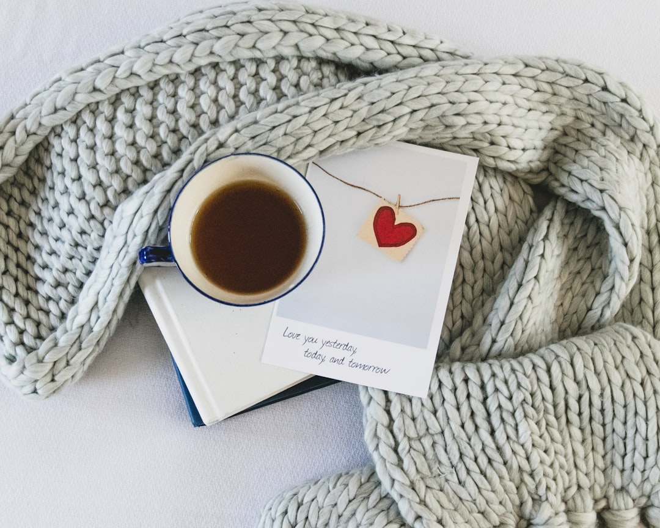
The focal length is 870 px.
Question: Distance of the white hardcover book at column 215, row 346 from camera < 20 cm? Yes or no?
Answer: No.

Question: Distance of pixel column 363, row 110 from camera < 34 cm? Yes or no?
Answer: No.

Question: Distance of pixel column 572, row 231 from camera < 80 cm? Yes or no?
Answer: Yes.

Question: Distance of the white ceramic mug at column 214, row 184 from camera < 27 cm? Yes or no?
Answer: No.

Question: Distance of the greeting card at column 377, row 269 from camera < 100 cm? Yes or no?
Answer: Yes.

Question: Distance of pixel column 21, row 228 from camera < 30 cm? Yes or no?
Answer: No.

